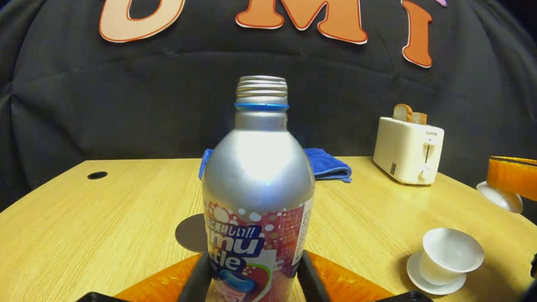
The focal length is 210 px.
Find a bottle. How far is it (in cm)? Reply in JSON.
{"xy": [257, 176], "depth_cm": 9.1}
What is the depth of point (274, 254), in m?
0.101
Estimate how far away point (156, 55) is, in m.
0.413
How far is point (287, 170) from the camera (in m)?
0.094
